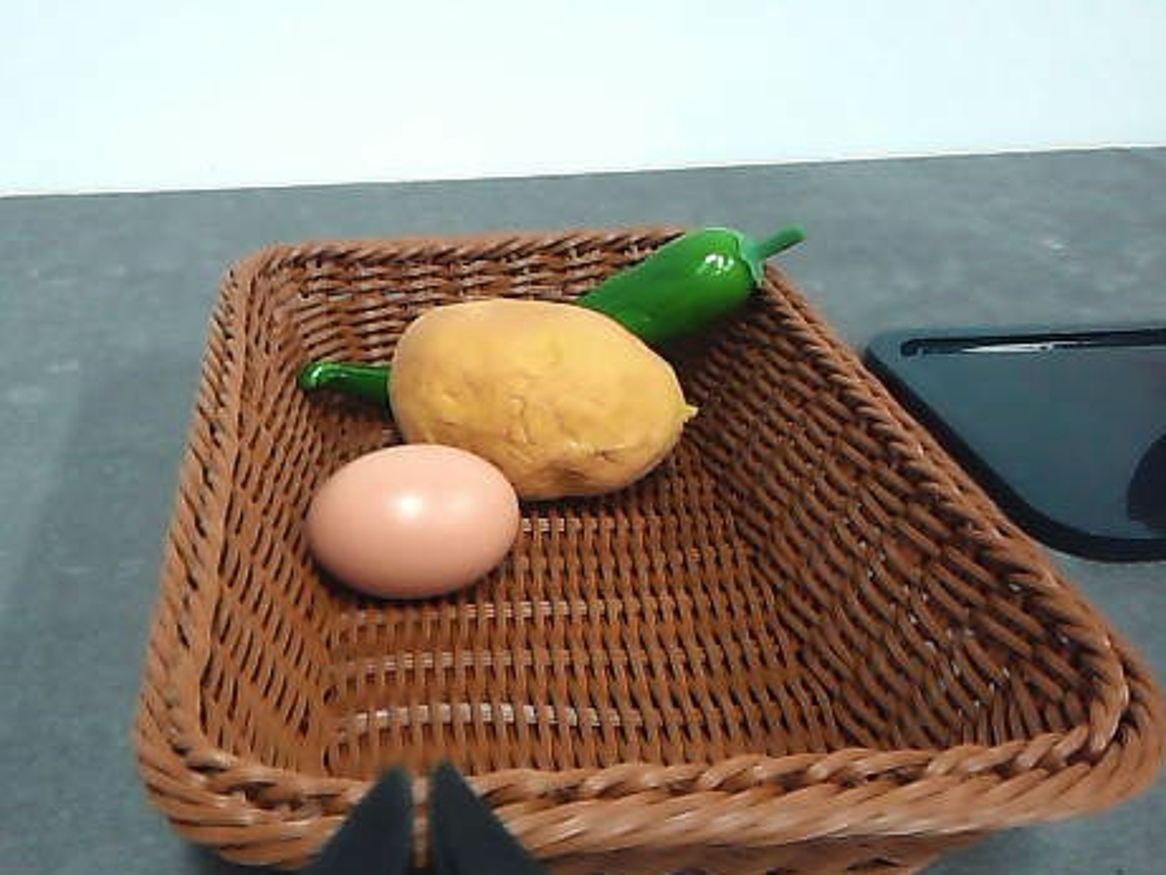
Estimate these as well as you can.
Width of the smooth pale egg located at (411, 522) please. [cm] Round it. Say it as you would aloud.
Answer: Six centimetres
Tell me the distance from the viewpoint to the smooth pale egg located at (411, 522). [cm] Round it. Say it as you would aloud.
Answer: Thirty-one centimetres
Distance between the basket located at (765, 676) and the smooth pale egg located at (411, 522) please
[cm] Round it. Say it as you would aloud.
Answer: Ten centimetres
